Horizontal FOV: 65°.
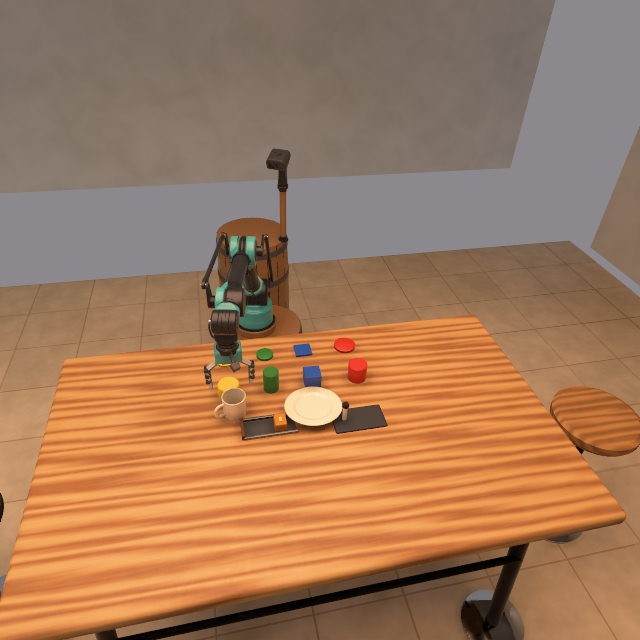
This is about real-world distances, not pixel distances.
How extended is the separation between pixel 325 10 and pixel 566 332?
373.5 cm

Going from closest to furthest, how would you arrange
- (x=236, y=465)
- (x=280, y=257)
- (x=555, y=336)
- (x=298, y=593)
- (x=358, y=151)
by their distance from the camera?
(x=236, y=465), (x=298, y=593), (x=280, y=257), (x=555, y=336), (x=358, y=151)

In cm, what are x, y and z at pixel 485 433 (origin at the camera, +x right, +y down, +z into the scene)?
(55.4, 38.0, 169.5)

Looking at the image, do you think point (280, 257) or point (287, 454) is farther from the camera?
point (280, 257)

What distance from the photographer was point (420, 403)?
1793mm

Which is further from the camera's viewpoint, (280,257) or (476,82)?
(476,82)

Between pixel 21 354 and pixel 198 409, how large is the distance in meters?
2.209

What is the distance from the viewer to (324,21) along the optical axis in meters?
4.944

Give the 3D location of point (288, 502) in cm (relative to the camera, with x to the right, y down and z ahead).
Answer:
(-9.1, 52.7, 146.3)

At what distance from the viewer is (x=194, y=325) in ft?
11.886

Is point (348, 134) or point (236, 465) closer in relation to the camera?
point (236, 465)

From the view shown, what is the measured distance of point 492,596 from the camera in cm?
217.6

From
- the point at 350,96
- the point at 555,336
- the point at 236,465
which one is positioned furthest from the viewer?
the point at 350,96

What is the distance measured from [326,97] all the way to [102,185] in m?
2.572

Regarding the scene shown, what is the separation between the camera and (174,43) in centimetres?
478.4

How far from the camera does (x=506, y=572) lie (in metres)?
1.840

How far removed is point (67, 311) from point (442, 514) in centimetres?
320.5

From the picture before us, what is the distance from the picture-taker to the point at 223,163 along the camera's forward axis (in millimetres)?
5564

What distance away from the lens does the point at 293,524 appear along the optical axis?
140.9cm

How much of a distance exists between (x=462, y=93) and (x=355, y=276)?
2917 millimetres

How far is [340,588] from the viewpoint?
2.202 metres

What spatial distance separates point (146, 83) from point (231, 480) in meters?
4.635

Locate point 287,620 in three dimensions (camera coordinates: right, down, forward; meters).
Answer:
(-0.134, 1.242, 2.092)
